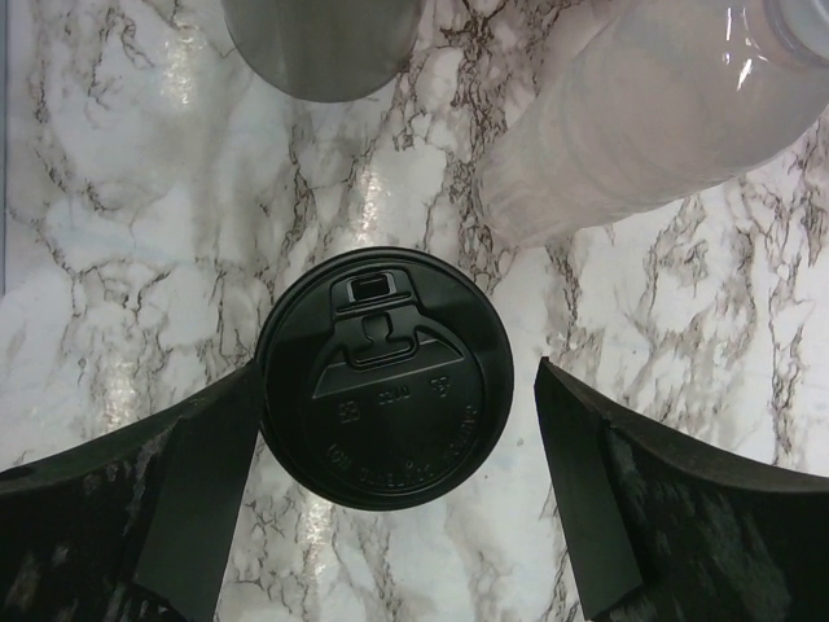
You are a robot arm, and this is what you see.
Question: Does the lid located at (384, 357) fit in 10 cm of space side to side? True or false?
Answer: True

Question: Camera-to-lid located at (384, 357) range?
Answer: About 16.6 cm

